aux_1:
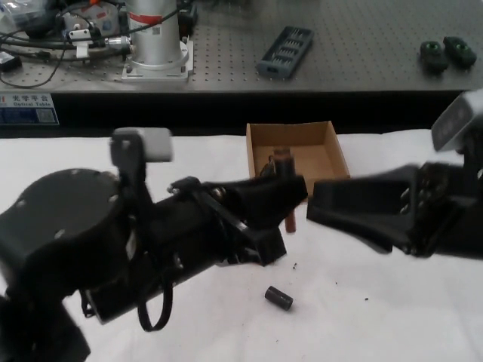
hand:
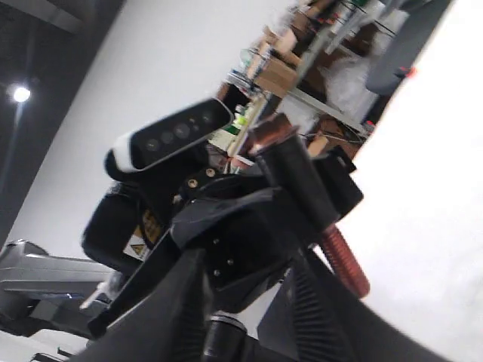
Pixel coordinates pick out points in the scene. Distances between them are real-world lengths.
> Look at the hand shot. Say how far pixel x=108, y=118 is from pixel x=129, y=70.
About 0.51 meters.
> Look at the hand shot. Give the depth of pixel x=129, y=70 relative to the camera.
About 3.59 meters.
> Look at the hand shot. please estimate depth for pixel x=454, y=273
About 0.36 meters.
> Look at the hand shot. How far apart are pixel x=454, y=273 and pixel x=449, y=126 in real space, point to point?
About 0.21 meters.
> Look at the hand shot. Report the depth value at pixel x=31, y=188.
About 3.87 meters.
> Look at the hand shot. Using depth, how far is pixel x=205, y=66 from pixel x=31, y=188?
About 2.21 meters.
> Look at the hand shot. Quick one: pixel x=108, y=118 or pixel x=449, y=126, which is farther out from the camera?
Pixel x=108, y=118.
